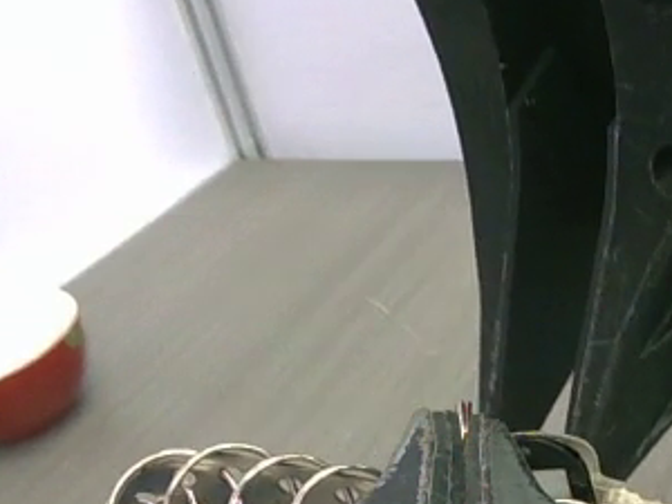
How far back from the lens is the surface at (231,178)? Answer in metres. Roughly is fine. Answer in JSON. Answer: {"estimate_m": 0.92}
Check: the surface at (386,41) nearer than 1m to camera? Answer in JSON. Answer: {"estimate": true}
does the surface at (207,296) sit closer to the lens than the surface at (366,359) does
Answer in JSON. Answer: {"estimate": false}
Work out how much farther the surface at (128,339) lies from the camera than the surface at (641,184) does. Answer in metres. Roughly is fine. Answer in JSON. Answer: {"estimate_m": 0.51}
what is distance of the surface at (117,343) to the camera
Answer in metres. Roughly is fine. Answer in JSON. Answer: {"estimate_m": 0.67}
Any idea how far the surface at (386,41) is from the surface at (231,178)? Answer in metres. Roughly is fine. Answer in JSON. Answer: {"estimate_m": 0.21}
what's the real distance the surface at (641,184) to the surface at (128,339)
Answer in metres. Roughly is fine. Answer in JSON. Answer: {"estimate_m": 0.56}
